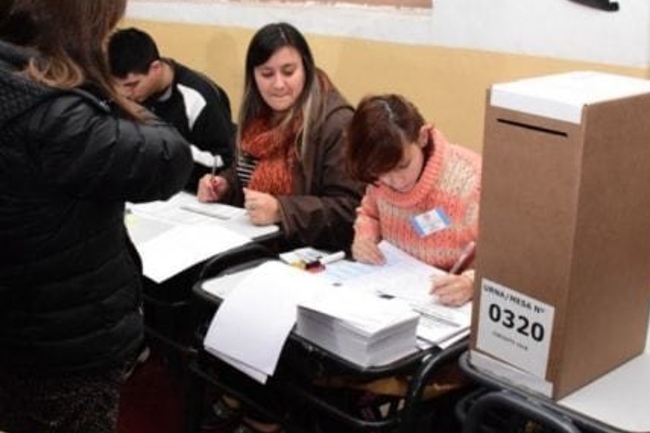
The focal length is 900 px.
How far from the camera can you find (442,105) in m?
2.84

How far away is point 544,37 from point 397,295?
41.4 inches

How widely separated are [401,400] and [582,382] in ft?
1.67

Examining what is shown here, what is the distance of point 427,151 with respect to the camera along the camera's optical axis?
6.80 ft

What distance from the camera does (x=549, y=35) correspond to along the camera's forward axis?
2.53m

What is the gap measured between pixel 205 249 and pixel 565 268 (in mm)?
1094

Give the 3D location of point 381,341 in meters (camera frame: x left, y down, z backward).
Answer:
(-0.10, 0.22, -1.60)

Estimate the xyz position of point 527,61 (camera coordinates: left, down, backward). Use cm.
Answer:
(-58, -44, -259)

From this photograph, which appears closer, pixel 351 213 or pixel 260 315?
pixel 260 315

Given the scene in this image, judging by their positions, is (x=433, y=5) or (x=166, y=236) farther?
(x=433, y=5)

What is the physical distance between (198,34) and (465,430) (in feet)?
8.46

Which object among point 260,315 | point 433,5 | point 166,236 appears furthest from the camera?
point 433,5

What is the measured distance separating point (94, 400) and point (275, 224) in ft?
2.79

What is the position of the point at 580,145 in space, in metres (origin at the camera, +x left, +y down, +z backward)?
(-0.36, -0.10, -1.28)

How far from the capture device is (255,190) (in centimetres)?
264

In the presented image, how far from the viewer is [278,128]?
2.57 metres

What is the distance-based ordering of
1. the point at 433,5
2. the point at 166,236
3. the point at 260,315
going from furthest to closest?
the point at 433,5 → the point at 166,236 → the point at 260,315

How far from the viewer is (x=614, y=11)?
7.77ft

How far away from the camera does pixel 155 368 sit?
322cm

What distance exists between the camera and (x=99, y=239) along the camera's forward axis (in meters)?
1.59

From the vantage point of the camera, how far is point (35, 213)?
4.93ft

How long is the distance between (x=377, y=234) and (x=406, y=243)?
0.29ft
